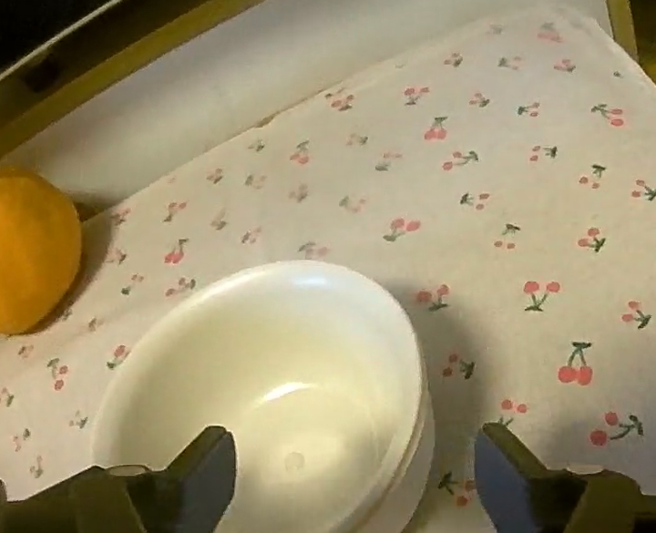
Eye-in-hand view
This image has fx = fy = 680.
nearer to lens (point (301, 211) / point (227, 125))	point (301, 211)
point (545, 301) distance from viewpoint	24 centimetres
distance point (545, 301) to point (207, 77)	25 centimetres
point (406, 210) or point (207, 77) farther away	point (207, 77)
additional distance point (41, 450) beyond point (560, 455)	10 centimetres
